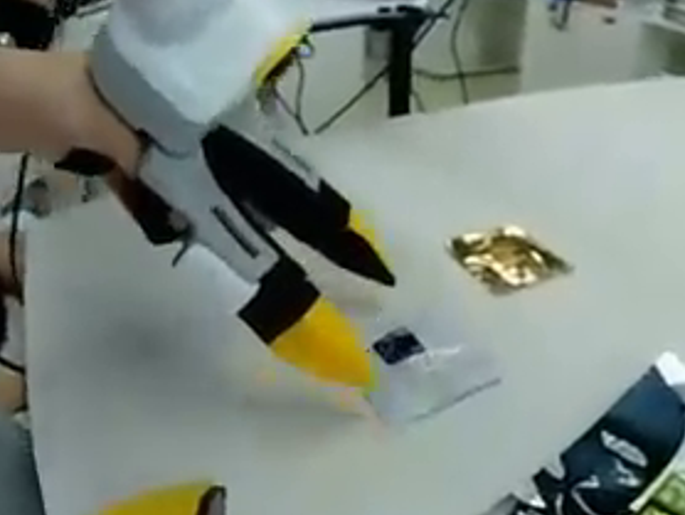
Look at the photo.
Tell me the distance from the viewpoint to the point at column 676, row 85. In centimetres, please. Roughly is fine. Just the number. 82
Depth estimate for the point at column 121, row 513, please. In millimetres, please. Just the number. 91
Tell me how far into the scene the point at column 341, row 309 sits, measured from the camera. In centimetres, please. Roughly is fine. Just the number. 30
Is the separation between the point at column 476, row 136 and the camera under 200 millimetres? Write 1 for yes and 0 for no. 0
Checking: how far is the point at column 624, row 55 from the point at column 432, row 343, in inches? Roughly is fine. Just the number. 103
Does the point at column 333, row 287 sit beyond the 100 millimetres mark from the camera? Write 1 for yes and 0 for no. 1
